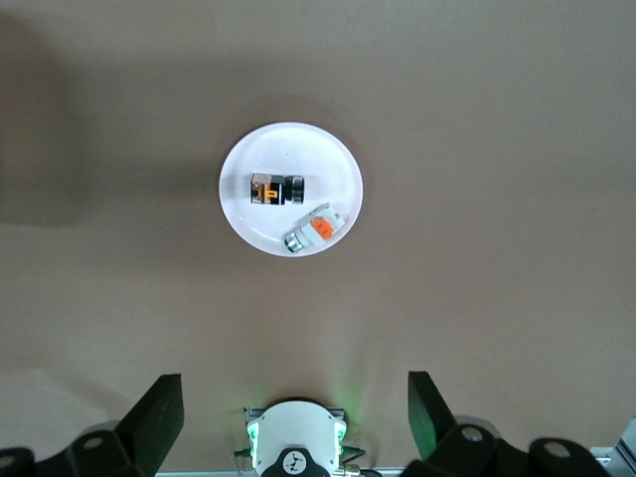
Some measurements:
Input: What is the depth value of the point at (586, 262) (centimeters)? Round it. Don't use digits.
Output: Fifty-eight centimetres.
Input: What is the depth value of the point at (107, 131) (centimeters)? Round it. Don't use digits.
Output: Forty-seven centimetres.
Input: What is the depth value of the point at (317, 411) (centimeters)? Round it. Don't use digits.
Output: Seventy centimetres.
